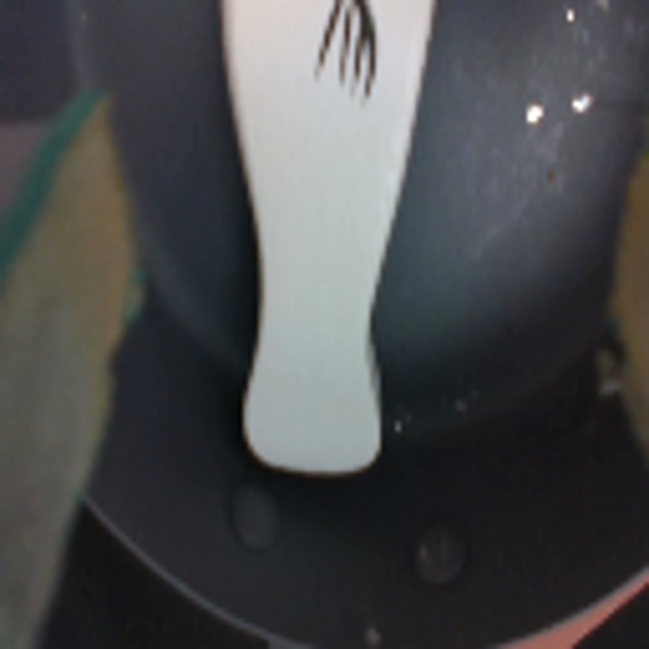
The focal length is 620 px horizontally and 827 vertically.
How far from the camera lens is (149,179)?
0.443 feet

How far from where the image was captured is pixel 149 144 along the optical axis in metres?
0.13

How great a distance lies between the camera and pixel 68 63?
12.6 cm

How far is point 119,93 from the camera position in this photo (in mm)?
128

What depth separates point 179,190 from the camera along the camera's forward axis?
13.7 cm

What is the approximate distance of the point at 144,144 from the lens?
13.2cm

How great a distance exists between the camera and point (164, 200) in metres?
0.14

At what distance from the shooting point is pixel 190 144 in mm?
134

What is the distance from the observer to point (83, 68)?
0.13m
